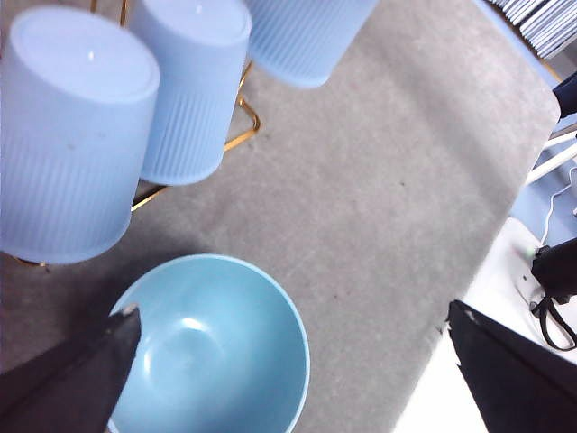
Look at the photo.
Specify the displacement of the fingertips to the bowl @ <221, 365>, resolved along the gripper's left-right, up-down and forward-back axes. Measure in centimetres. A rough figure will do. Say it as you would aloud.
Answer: Five centimetres left, twelve centimetres down and eleven centimetres forward
